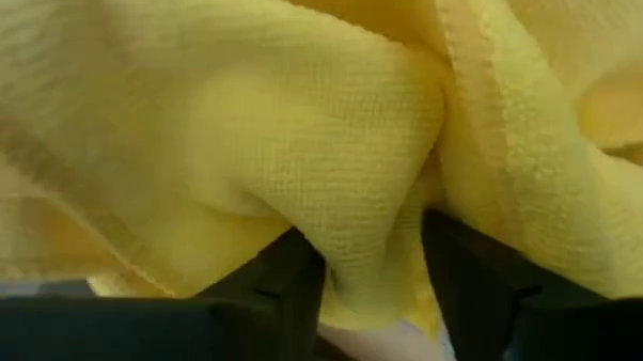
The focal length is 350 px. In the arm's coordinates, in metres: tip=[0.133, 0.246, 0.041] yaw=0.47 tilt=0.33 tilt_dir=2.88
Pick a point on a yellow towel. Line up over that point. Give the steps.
Yellow towel: at (233, 108)
Spot straight below the gripper: (376, 232)
Gap right in the image ~ -0.028 m
Gap up in the image ~ 0.038 m
Image right, in the arm's axes = (cos(yaw), sin(yaw)) = (cos(0.47), sin(0.47)) = (0.892, 0.453)
Image up, in the arm's axes = (-sin(yaw), cos(yaw)) = (-0.453, 0.892)
Move = gap right * image right + gap up * image up = -0.028 * (0.892, 0.453) + 0.038 * (-0.453, 0.892) = (-0.042, 0.021) m
Goal = tip + move = (0.133, 0.246) + (-0.042, 0.021) = (0.091, 0.267) m
Distance to move = sqrt((-0.042)**2 + 0.021**2) = 0.047 m
Lined up already (within 0.02 m)? 0.047 >= 0.02, so no
